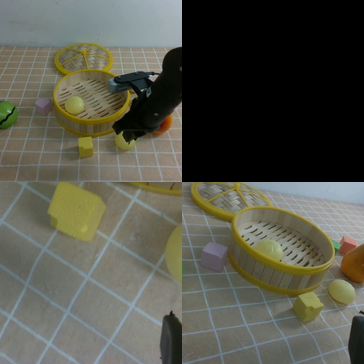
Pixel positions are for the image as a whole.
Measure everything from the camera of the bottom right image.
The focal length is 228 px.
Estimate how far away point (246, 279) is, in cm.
43.2
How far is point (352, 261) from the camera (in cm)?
51.3
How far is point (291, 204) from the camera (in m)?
0.80
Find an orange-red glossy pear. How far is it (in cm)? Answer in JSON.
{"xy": [358, 261], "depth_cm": 50.0}
